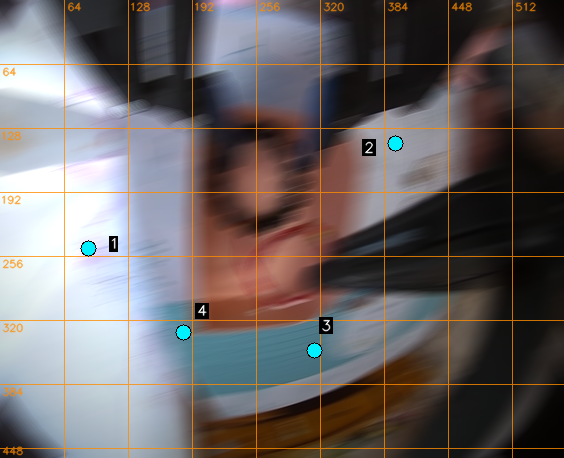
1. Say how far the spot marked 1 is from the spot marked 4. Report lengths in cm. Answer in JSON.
{"result_cm": 24.9}
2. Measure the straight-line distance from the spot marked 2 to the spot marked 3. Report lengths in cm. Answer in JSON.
{"result_cm": 32.3}
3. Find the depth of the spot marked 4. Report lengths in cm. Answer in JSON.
{"result_cm": 21.2}
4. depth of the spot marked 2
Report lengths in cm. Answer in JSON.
{"result_cm": 22.5}
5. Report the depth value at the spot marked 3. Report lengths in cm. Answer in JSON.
{"result_cm": 29.1}
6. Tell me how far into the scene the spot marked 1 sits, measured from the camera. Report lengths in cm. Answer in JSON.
{"result_cm": 27.8}
